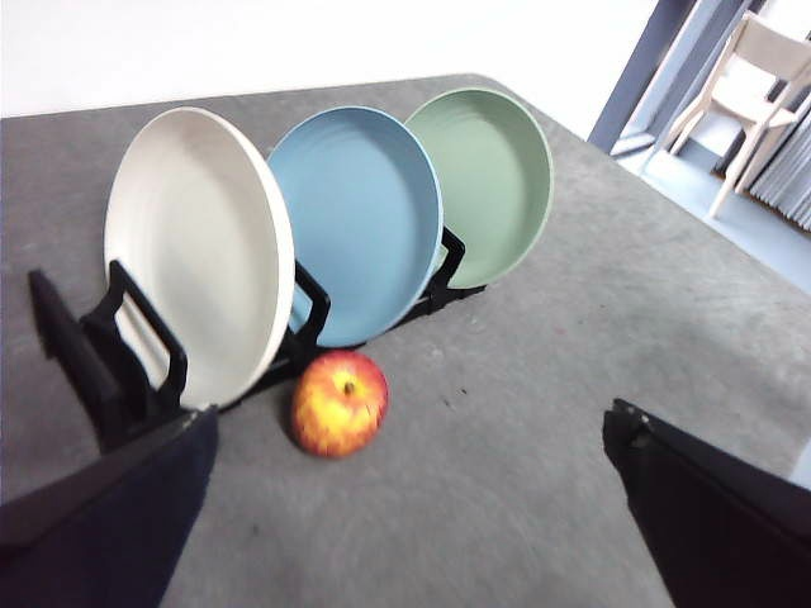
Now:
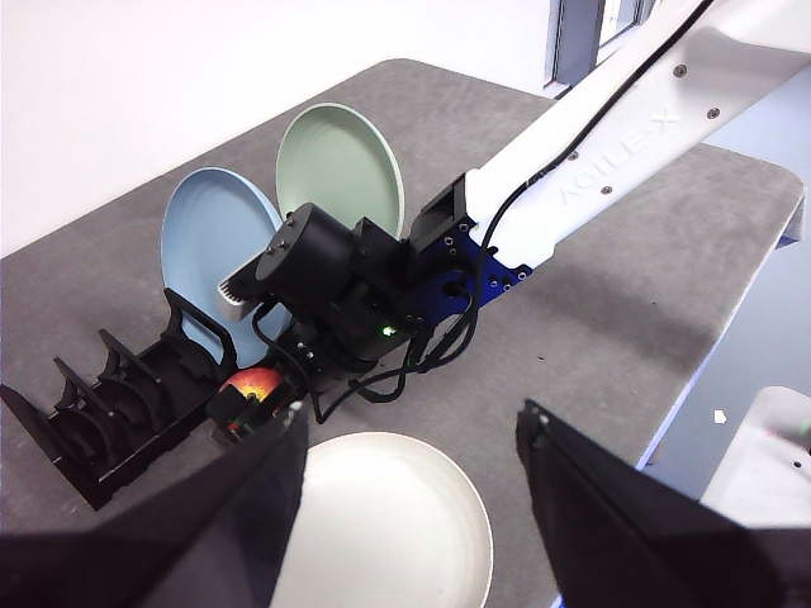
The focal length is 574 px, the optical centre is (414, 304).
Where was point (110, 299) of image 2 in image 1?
hidden
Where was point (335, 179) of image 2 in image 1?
[460, 171]
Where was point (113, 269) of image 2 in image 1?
hidden
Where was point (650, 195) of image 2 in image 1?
[727, 301]
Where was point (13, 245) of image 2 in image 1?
[40, 105]
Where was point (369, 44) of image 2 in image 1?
[466, 51]
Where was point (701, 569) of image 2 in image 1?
on the gripper
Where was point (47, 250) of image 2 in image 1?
[81, 126]
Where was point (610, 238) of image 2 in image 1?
[691, 331]
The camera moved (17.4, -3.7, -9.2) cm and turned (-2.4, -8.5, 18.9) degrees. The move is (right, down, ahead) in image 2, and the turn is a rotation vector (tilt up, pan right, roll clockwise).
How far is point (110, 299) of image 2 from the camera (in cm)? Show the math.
In image 1: hidden, so can't triangulate
Depth by eye: about 70.7 cm
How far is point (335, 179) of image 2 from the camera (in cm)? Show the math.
In image 1: (460, 171)
Lens distortion: small
With the camera's turn undone = (460, 171) rotated by (2.4, 8.5, -18.9) degrees = (495, 121)
Parallax in x = 495 - 335 = 160 px
Pixels from centre = 495 - 414 = 81 px
Depth = (focal length * move right - pixels from centre * move ahead) / parallax = (574 * 17.4 - 81 * (-9.2)) / 160 = (9987.6 - (-745.2)) / 160 = 10732.8 / 160 = 67.1 cm
